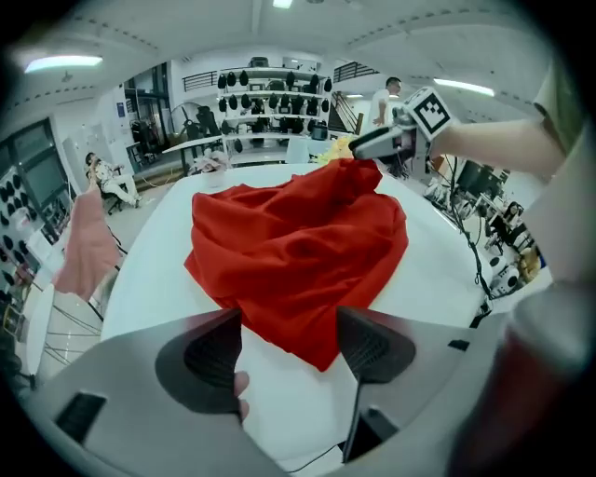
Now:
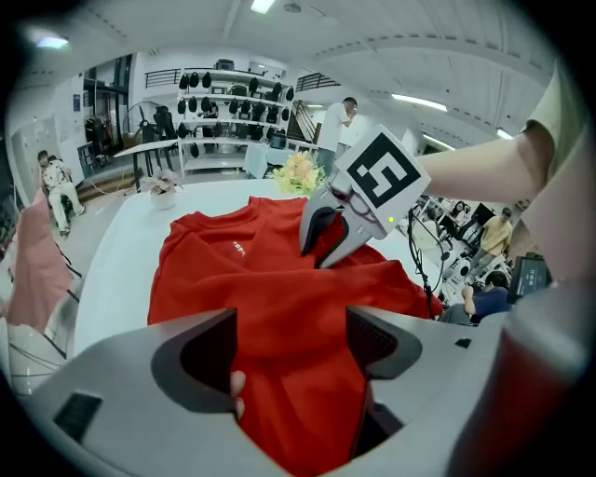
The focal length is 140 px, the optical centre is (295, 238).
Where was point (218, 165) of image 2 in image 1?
[261, 159]
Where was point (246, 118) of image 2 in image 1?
[286, 112]
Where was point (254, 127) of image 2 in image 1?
[295, 120]
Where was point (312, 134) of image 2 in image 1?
[354, 125]
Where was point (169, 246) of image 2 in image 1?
moved
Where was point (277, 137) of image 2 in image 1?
[319, 128]
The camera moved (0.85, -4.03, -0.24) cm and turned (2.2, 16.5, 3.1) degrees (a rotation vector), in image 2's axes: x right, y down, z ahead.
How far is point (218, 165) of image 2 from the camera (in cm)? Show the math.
Match in image 1: (261, 159)
Lens distortion: too large to triangulate
Depth by eye ~ 231.9 cm
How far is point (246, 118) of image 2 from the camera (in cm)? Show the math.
Match in image 1: (286, 112)
Lens distortion: too large to triangulate
Depth by eye ~ 208.8 cm
